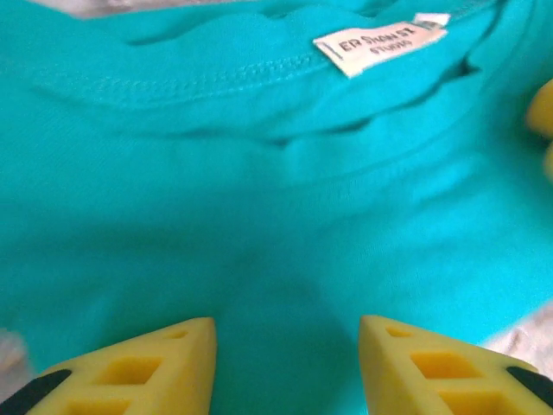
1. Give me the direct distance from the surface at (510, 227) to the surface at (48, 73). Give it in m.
~0.178 m
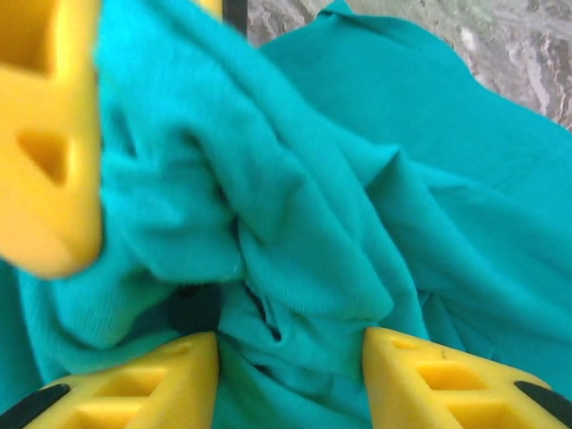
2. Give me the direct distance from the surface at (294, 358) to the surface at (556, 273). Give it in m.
~0.175 m
